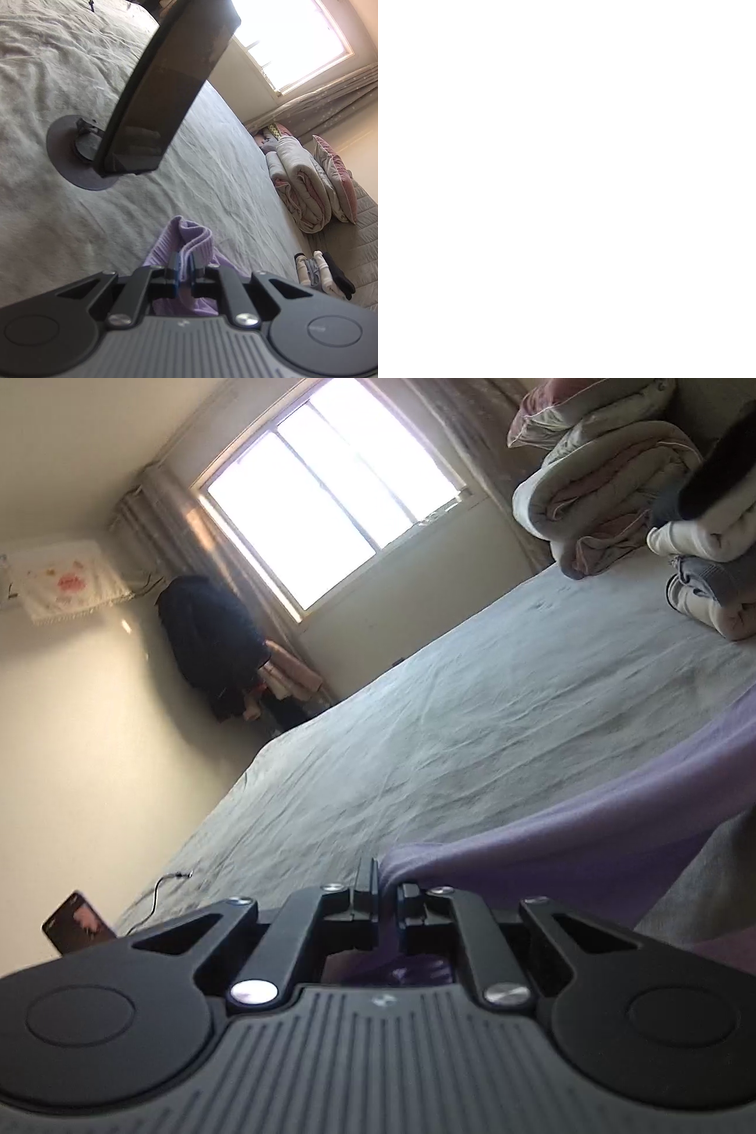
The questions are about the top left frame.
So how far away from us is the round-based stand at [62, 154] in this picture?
0.163 meters

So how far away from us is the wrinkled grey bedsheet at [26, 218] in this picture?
0.108 meters

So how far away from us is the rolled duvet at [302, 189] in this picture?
1.143 meters

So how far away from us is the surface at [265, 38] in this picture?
2.001 meters

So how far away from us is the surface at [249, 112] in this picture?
2.390 meters

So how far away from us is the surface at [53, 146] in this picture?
0.156 meters

